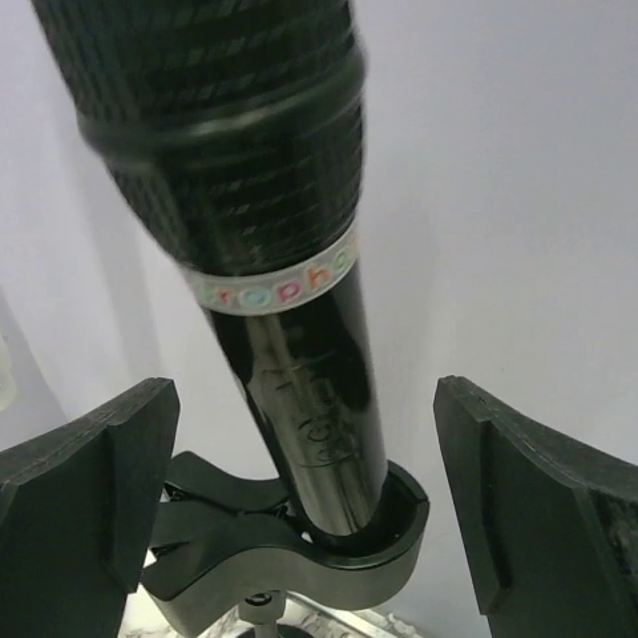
Question: I want to know how far the stand clip at (297, 552) is from the camera.
Answer: 16.6cm

Question: distance left right from fingers to the stand clip at (297, 552)?
Answer: left: 0.4cm

